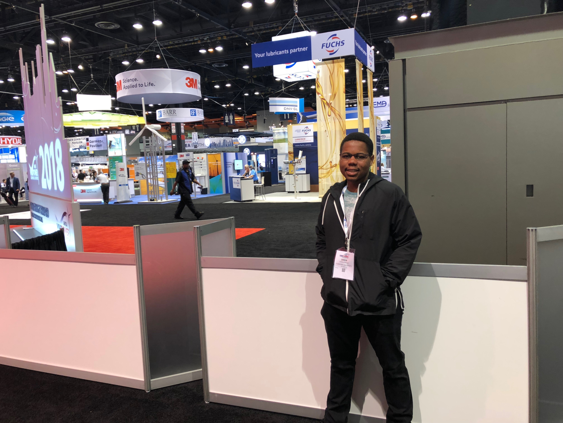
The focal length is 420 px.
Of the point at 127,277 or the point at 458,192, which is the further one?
the point at 458,192

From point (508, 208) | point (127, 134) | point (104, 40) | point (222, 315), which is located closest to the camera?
point (222, 315)

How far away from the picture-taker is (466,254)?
133 inches

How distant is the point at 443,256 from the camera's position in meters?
3.43

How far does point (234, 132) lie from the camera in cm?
3019

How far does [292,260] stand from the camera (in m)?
2.10

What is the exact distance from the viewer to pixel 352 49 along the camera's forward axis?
30.9 feet

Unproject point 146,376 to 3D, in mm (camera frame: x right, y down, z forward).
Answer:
(-812, 992, 2500)

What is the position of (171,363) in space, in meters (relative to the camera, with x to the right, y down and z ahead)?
(-0.68, 0.95, 2.59)

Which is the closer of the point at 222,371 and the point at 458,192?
the point at 222,371

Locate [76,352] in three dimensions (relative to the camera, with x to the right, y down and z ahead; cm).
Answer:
(-132, 90, 267)

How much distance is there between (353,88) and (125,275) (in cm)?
2273

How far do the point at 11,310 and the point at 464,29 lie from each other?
12.8ft

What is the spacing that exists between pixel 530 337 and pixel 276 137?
23.0 m

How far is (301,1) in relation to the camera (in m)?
12.4

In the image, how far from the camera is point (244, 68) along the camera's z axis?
19141mm

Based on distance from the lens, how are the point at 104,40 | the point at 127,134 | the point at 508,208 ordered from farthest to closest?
the point at 127,134 → the point at 104,40 → the point at 508,208

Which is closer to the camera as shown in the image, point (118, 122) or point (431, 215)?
point (431, 215)

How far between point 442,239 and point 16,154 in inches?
975

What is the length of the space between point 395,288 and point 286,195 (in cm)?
1505

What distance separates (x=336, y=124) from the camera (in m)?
13.1

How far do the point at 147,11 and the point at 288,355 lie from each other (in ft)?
43.4

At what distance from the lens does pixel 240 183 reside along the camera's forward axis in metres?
14.4
